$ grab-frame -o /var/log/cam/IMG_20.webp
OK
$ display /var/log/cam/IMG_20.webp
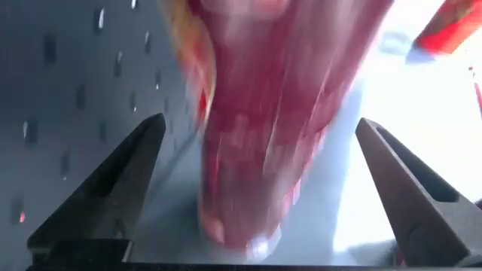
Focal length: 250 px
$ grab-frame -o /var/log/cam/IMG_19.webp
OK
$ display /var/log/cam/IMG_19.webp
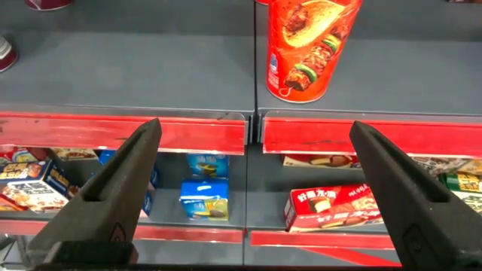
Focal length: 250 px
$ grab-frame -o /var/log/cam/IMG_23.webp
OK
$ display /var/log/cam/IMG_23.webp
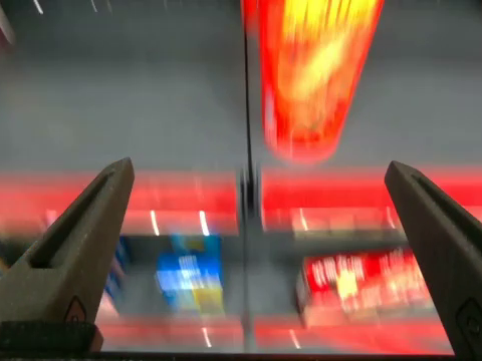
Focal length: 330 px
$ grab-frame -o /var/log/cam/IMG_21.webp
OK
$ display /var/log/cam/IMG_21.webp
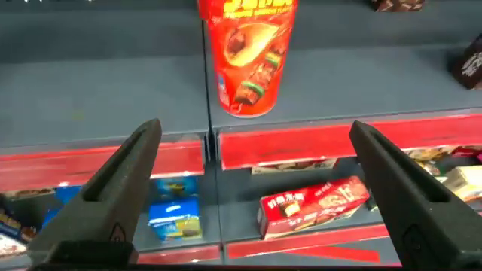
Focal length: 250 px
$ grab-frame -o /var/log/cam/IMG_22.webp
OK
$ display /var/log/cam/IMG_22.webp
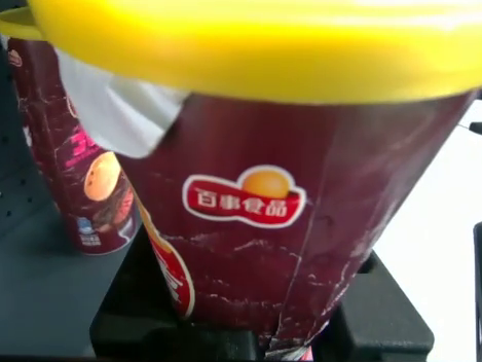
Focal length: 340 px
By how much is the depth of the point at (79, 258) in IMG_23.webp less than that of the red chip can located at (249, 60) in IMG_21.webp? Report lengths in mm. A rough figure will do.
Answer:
129
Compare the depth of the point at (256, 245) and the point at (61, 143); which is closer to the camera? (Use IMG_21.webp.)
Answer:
point at (61, 143)
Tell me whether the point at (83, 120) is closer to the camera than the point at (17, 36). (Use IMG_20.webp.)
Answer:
no
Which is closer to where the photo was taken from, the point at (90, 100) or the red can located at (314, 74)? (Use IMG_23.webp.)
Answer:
red can located at (314, 74)
